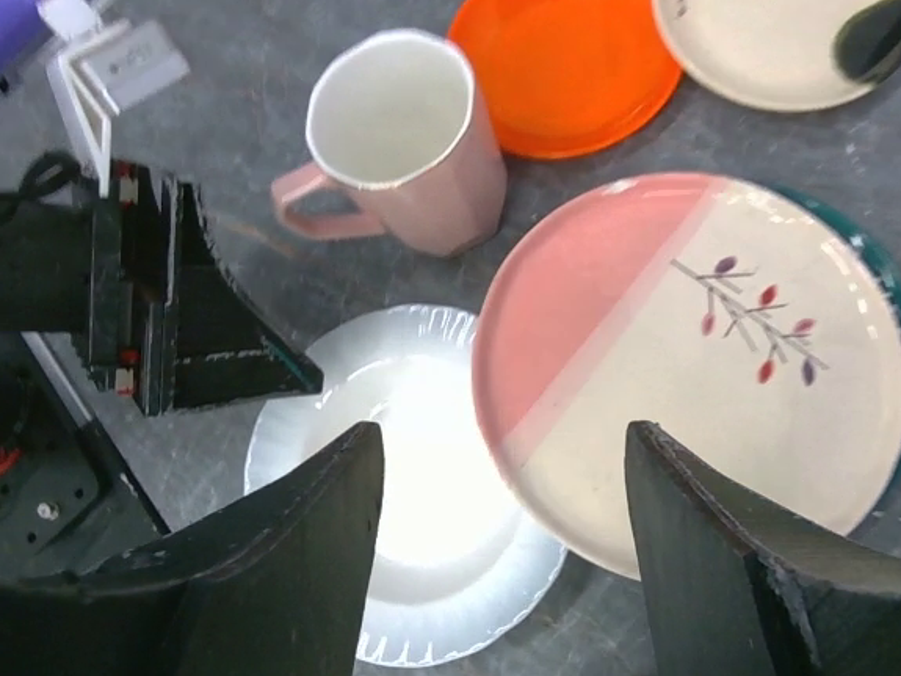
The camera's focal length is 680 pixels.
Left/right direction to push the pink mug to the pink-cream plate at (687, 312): right.
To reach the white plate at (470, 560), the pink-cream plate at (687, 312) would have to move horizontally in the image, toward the left.
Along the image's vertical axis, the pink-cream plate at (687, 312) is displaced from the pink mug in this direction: down.
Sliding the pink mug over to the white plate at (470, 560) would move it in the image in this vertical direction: down.
